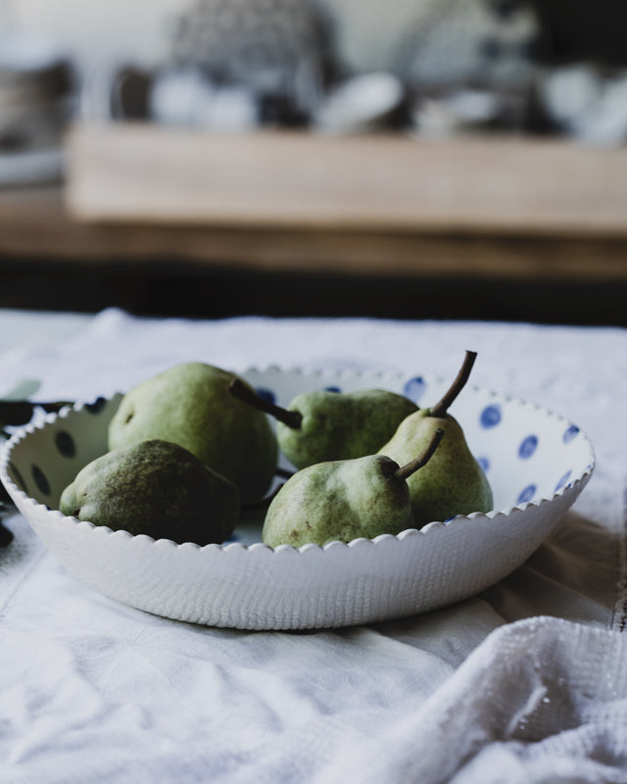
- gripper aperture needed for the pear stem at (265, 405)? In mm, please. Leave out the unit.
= 6
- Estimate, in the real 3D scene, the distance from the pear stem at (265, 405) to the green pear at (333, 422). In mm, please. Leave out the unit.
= 39
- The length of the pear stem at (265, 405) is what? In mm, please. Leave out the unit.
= 40
